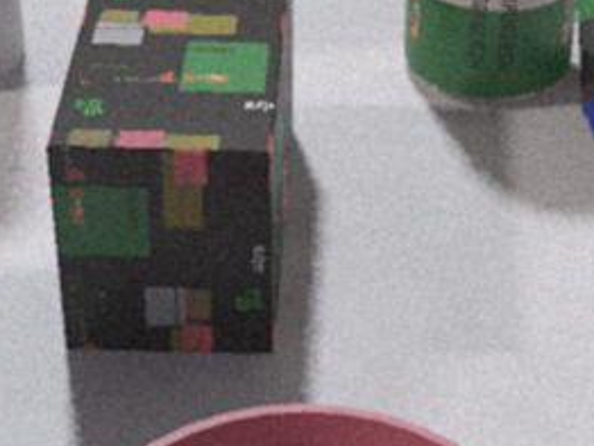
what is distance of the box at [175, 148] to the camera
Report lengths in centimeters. 52 cm
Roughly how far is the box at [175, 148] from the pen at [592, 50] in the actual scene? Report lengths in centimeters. 23 cm
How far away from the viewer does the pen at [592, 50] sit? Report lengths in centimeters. 69 cm
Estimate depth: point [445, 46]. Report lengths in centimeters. 67 cm
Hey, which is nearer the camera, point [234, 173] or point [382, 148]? point [234, 173]
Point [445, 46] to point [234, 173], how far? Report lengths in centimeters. 17 cm
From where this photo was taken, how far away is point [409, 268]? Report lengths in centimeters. 60 cm
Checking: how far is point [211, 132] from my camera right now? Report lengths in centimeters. 53 cm
